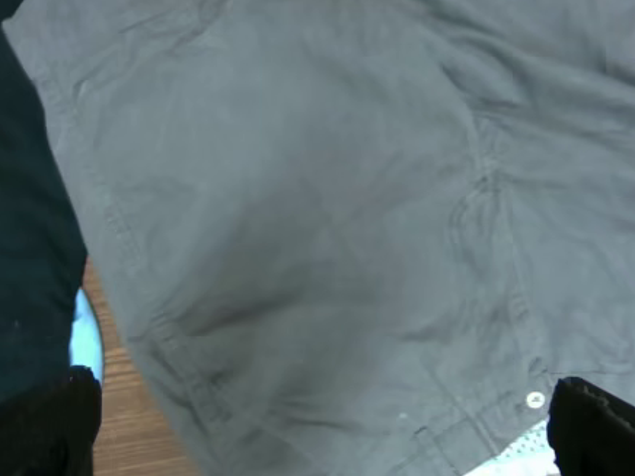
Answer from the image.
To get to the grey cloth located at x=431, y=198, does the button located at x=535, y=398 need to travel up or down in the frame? up
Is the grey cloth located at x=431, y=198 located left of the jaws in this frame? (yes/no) no
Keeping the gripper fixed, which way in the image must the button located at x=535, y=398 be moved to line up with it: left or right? left
